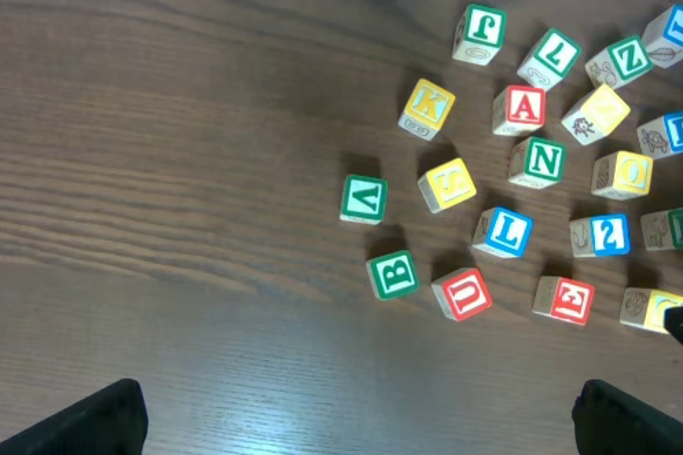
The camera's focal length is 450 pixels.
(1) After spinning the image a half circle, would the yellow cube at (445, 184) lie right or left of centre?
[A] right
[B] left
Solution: B
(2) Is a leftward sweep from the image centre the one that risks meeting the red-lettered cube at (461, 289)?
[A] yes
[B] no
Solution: B
